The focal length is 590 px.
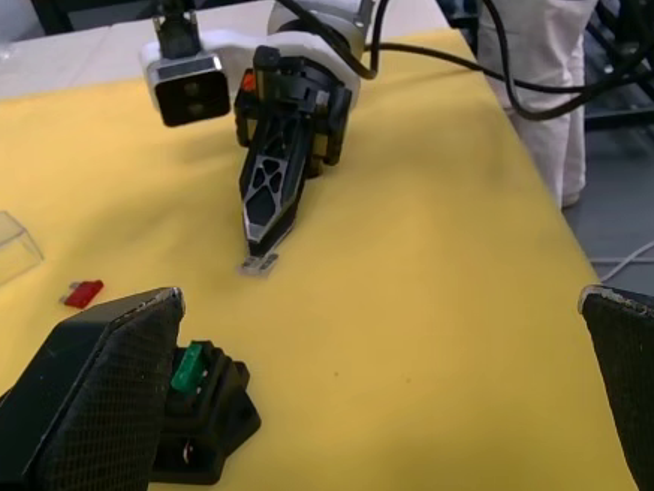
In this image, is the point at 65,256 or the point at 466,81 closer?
the point at 65,256

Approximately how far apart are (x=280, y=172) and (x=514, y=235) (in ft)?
0.405

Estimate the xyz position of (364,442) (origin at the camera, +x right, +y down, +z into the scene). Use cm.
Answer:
(1.3, 7.0, 20.9)

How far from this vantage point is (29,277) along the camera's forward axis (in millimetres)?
329

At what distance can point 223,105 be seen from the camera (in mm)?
335

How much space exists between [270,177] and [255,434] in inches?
5.59

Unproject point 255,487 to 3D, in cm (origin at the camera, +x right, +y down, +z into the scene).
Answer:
(-2.5, 8.4, 20.3)

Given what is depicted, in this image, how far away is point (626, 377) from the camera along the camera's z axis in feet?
0.289

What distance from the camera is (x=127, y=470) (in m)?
0.076

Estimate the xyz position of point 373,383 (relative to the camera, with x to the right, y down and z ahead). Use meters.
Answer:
(0.018, 0.053, 0.229)

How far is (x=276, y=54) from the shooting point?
321 mm

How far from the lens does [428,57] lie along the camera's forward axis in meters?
0.480

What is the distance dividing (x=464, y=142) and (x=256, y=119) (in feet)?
0.419

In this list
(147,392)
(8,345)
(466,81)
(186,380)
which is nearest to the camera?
(147,392)

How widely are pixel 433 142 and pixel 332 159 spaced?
6.6 centimetres

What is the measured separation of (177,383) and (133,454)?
12.7 cm

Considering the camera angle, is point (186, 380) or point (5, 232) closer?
point (186, 380)

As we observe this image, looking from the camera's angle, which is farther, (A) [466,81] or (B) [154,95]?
(A) [466,81]

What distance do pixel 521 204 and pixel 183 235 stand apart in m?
0.185

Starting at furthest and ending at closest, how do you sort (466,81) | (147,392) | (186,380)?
(466,81) → (186,380) → (147,392)

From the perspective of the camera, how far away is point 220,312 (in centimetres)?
27.8

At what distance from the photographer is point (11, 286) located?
0.325 m

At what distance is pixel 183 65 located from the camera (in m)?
0.320
